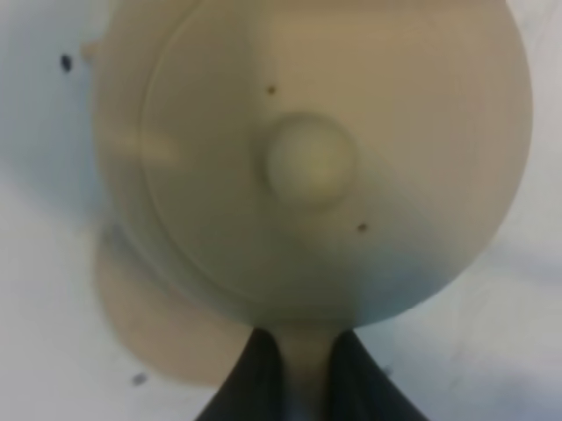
The surface at <474, 386> or the surface at <166, 407>, farther from camera?
[a] the surface at <474, 386>
[b] the surface at <166, 407>
Answer:
[b] the surface at <166, 407>
Taking the surface at <25, 170> as the closer one, how much farther is the surface at <16, 329>?
[a] 4 centimeters
[b] 10 centimeters
[c] 3 centimeters
[d] 7 centimeters
Answer:
[a] 4 centimeters
I want to know how far the surface at <74, 299> is from the camera.
[a] 31 centimeters
[b] 16 centimeters
Answer:
[a] 31 centimeters
